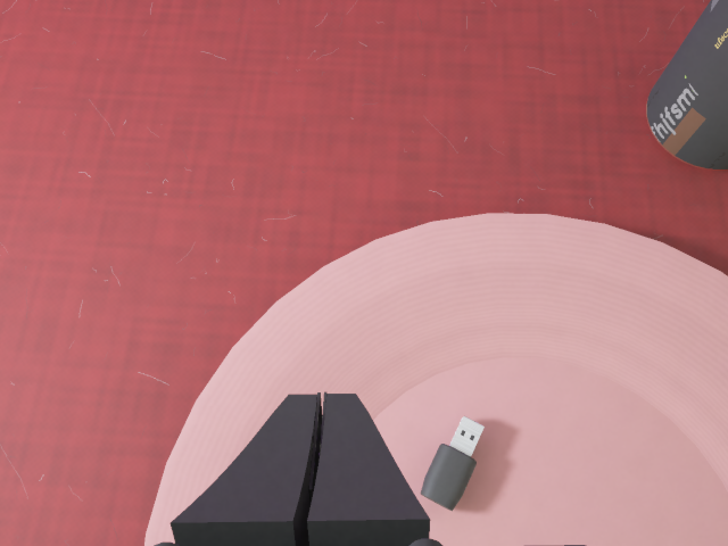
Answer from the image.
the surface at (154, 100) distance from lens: 28.9 cm
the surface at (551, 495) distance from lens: 22.4 cm
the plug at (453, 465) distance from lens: 21.7 cm
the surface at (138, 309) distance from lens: 25.4 cm
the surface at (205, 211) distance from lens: 26.9 cm
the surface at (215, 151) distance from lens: 27.9 cm
